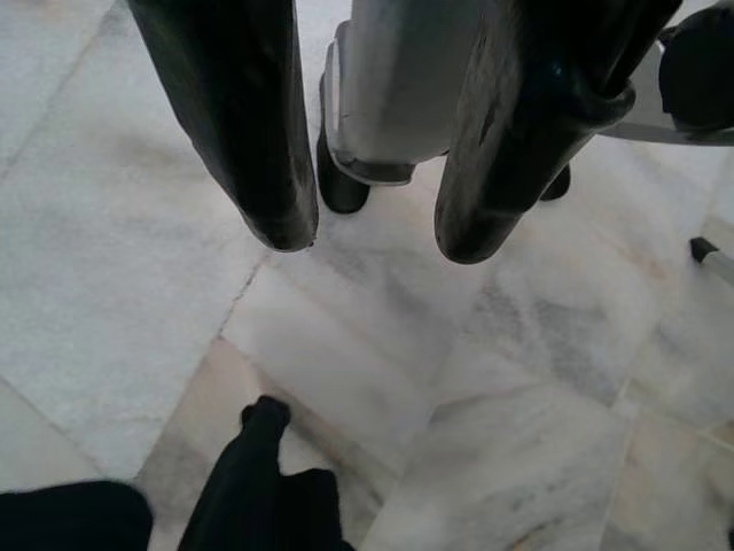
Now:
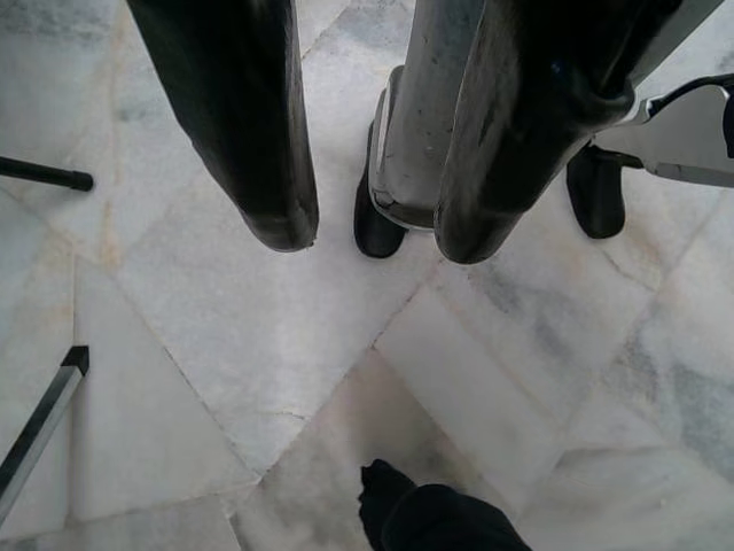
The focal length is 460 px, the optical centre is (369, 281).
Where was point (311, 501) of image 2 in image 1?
[184, 501]
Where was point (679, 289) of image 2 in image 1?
[530, 224]
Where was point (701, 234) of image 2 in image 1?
hidden
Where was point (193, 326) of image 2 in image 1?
[26, 348]
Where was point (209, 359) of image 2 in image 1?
[50, 379]
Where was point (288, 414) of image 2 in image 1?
[144, 419]
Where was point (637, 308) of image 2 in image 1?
hidden
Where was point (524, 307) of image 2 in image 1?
[372, 268]
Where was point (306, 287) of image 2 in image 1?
[139, 287]
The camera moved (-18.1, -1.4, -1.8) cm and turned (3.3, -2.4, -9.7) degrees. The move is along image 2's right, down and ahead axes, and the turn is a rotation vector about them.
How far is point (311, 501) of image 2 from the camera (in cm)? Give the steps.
Same point in image 1: (184, 501)
Lens distortion: small
Corrected for the turn = (184, 501) rotated by (-3.3, 2.4, 9.7) degrees = (164, 497)
Shift in x = 164 - 311 = -147 px
Pixels from centre = 164 - 369 = -205 px
Depth = (focal length · move right - pixels from centre · move ahead) / shift = (460 · (-18.1) - (-205) · (-1.8)) / (-147) = (-8326 - 369) / (-147) = -8695 / (-147) = 59.1 cm
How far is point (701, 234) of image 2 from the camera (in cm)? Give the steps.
Same point in image 1: hidden, so can't triangulate
Depth ≈ 64.2 cm
